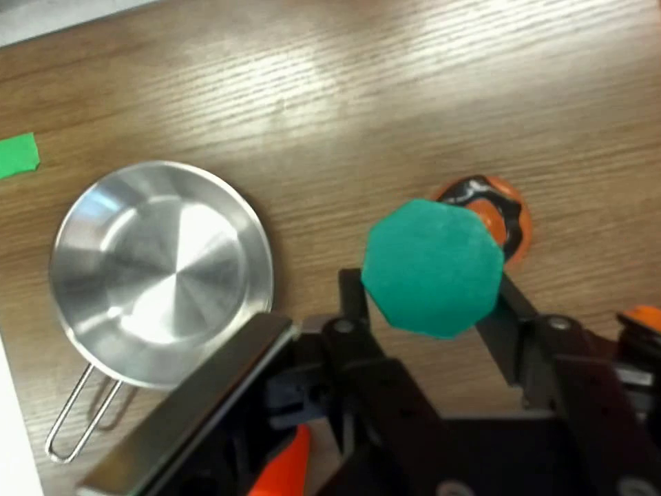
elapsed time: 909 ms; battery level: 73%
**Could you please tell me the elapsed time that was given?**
The elapsed time given is 909 ms.

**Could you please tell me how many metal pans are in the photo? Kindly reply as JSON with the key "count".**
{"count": 1}

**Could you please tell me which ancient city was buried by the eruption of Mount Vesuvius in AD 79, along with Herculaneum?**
Pompeii

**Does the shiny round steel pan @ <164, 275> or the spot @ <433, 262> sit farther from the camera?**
shiny round steel pan

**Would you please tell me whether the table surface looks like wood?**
Yes, the table surface has a brown wood-grain look.

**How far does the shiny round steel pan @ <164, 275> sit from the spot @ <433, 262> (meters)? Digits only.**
0.225

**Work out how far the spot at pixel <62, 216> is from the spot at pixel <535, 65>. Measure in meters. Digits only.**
0.311

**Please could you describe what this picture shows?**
A black gripper holds a teal, roughly octagonal object above a wood-grain table, with a shiny metal pan to the left and an orange and black ring-shaped item behind the held object.

